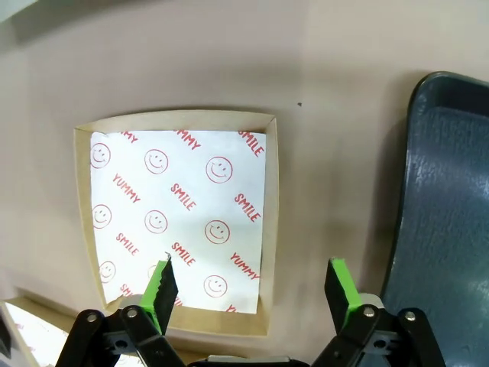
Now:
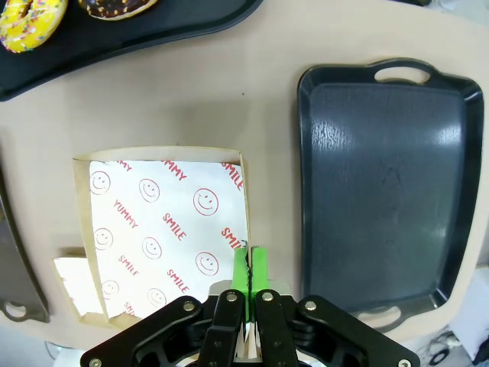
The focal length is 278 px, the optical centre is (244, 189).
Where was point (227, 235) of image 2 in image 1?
moved
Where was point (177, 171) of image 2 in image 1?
moved
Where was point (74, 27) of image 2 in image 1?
out of view
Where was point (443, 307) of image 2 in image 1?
out of view
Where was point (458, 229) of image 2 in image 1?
out of view
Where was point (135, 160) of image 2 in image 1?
moved
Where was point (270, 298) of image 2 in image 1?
on the gripper
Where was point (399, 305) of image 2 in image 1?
out of view
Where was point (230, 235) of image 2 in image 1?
moved
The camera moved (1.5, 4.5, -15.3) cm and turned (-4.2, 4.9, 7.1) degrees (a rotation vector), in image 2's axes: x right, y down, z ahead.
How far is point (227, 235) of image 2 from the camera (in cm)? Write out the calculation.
In image 1: it moved, so can't triangulate
Depth by eye ≈ 16.6 cm
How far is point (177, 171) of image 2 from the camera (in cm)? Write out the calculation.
In image 1: it moved, so can't triangulate
Depth by eye ≈ 16.5 cm
